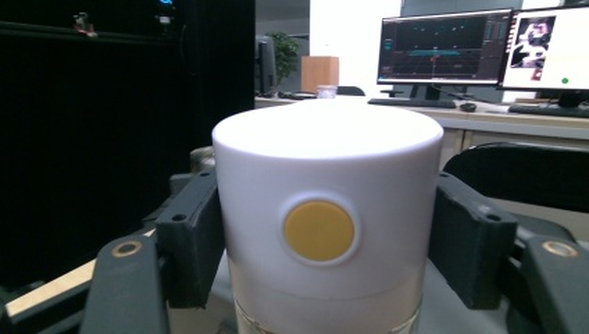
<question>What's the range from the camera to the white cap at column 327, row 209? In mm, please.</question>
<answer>64 millimetres</answer>
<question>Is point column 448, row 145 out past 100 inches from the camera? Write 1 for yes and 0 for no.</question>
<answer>0</answer>
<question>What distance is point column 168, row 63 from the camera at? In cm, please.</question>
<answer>148.8 centimetres</answer>
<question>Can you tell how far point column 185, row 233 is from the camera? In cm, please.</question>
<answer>7.1 centimetres</answer>
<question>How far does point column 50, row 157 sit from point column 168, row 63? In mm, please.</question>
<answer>671 millimetres</answer>
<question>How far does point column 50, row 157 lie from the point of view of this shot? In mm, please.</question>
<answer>1112 millimetres</answer>
